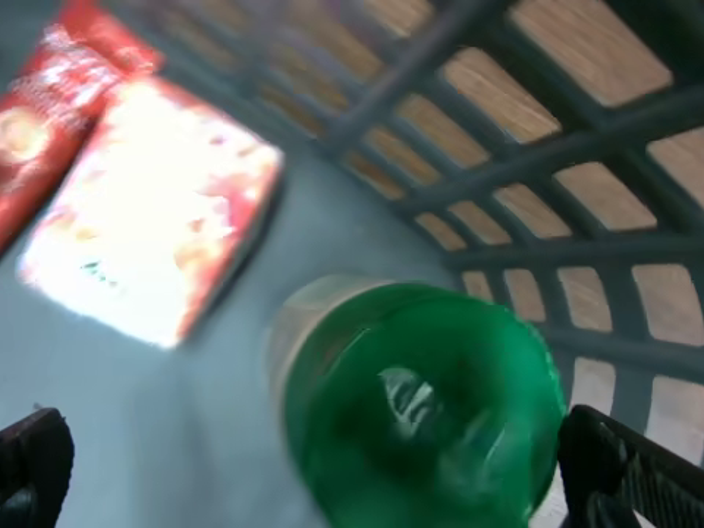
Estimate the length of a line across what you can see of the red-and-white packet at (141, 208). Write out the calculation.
Actual span ≈ 5.9 cm
Opposite edges: (72, 170), (233, 260)
Apparent span = √((233 − 72)² + (260 − 170)²) = 184 px
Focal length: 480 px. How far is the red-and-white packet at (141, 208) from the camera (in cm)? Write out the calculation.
Distance from the camera = focal length × actual span ÷ apparent span = 480 × 5.9 ÷ 184 = 15.4 cm
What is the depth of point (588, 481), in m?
0.083
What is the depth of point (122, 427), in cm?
17.2
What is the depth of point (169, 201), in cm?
15.8
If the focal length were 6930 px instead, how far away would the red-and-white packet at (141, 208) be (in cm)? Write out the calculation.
Distance from the camera = focal length × actual span ÷ apparent span = 6930 × 5.9 ÷ 184 = 222.2 cm
